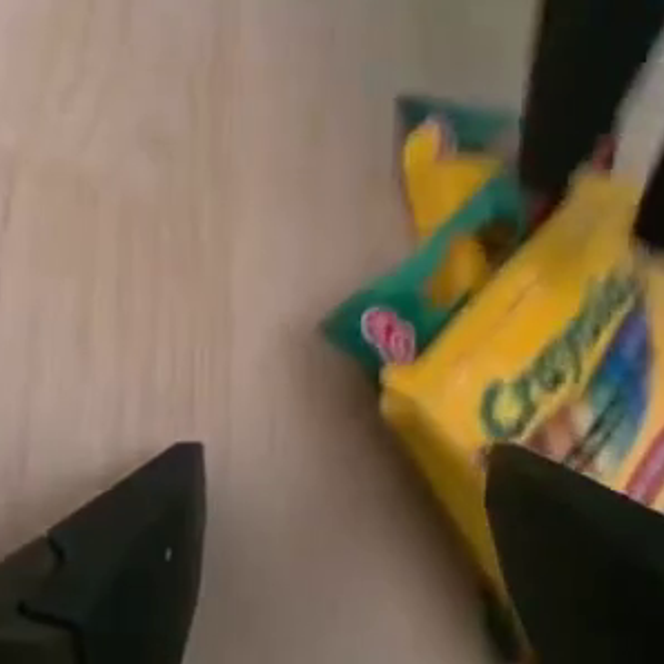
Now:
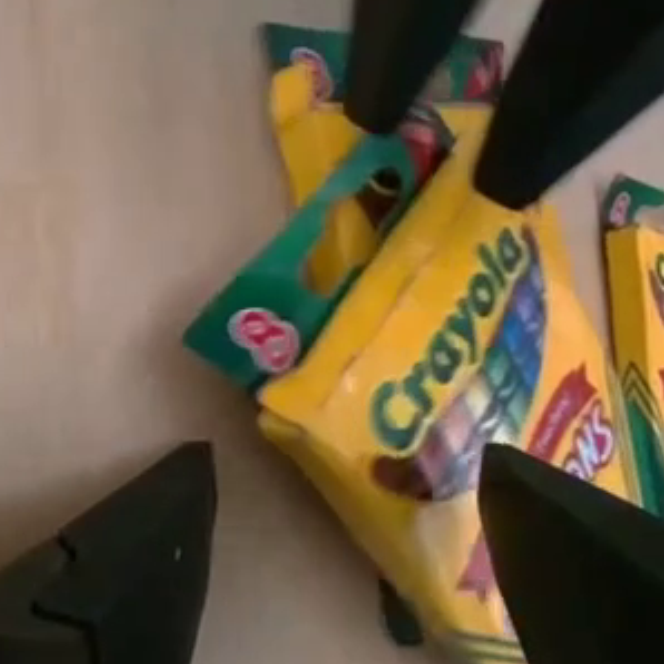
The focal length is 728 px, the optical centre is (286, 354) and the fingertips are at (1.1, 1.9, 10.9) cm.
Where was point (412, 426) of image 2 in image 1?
[517, 427]
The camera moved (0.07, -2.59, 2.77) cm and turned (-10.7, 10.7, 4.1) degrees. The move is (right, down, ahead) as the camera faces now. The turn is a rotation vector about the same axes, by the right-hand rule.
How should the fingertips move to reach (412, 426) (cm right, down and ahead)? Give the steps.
Match in image 1: (517, 427)
Lens distortion: small
With the camera's turn undone = (517, 427) rotated by (10.7, -10.7, -4.1) degrees = (374, 279)
Shift in y = 279 - 426 = -147 px
Pixels from centre = 279 - 354 = -75 px
Depth = (focal length × move down - pixels from centre × move ahead) / shift = (728 × (-2.59) - (-75) × 2.77) / (-147) = (-1885.52 - (-207.75)) / (-147) = -1677.77 / (-147) = 11.4 cm
Right of the camera = (x - centre x) × depth / focal length = (412 - 286) × 11.4 / 728 = 2.0 cm
Down from the camera = (y - centre y) × depth / focal length = (426 - 354) × 11.4 / 728 = 1.1 cm
From the fingertips = (right, down, depth) - fingertips = (2.0, 1.1, 11.4) - (1.1, 1.9, 10.9) = (0.9, -0.8, 0.5) cm
Between the fingers? maybe
